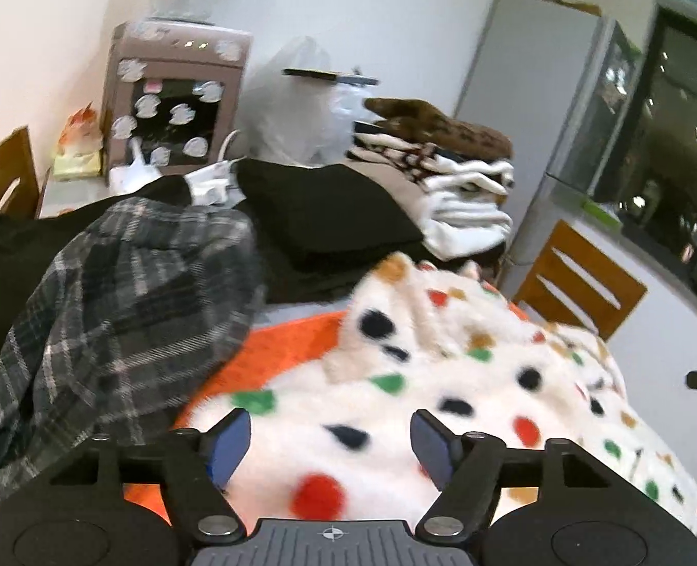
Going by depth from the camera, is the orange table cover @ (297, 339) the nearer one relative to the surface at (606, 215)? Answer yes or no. Yes.
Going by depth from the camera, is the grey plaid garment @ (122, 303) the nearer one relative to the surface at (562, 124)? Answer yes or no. Yes.
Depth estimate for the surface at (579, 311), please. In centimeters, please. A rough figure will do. 113 centimeters.
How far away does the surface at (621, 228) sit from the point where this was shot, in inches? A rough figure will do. 60 inches.
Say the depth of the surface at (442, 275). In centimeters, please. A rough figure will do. 50 centimeters.
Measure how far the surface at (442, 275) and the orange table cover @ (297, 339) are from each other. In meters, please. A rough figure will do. 0.21 meters.
